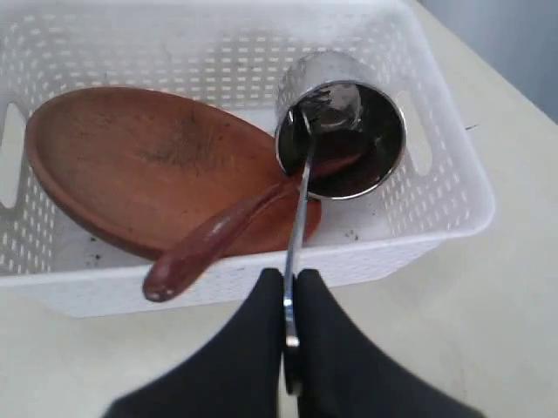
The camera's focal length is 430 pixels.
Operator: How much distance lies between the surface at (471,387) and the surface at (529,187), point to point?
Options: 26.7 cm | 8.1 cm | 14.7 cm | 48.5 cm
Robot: 14.7 cm
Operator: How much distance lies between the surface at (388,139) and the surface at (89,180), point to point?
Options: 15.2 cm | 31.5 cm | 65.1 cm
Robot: 15.2 cm
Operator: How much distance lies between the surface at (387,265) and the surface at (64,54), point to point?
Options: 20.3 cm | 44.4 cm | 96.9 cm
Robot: 20.3 cm
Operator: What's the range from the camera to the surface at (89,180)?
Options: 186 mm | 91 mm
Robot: 186 mm
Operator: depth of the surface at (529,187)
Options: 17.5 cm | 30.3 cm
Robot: 30.3 cm
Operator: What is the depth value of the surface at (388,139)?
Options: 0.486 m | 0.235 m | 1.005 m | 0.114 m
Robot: 0.235 m
